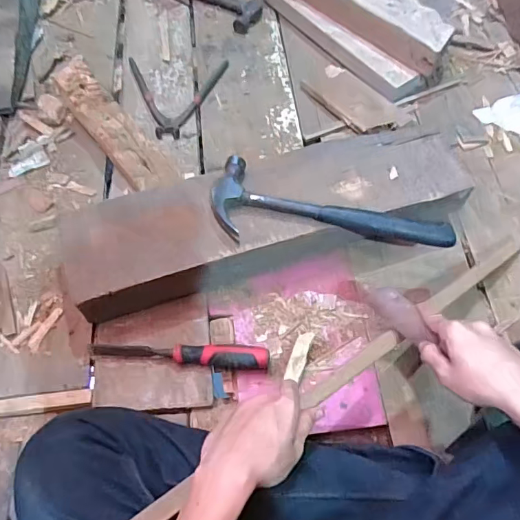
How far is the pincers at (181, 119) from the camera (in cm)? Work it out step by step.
Opposite edges: (128, 63), (229, 63)
Physical size parallel to the image plane: about 18.2 cm
Apparent size = 229 - 128 = 101 px
Focal length: about 460 px
Distance = focal length * physical size / apparent size = 460 * 18.2 / 101 = 82.9 cm
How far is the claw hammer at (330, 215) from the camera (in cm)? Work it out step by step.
Opposite edges: (224, 169), (456, 243)
Physical size parallel to the image plane: about 32.7 cm
Apparent size = sqrt((456 - 224)^2 + (243 - 169)^2) = 244 px
Distance = focal length * physical size / apparent size = 460 * 32.7 / 244 = 61.6 cm
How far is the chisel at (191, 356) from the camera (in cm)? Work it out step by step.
Opposite edges: (92, 354), (269, 357)
Physical size parallel to the image plane: about 23.4 cm
Apparent size = sqrt((269 - 92)^2 + (357 - 354)^2) = 177 px
Distance = focal length * physical size / apparent size = 460 * 23.4 / 177 = 60.8 cm
